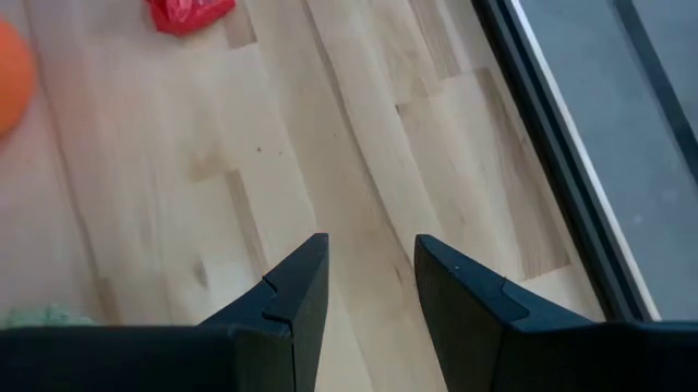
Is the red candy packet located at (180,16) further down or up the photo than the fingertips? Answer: up
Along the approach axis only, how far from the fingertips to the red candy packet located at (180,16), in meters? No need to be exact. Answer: 0.20 meters
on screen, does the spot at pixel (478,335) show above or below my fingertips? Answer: below
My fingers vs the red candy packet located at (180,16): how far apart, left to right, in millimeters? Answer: 136 millimeters to the left
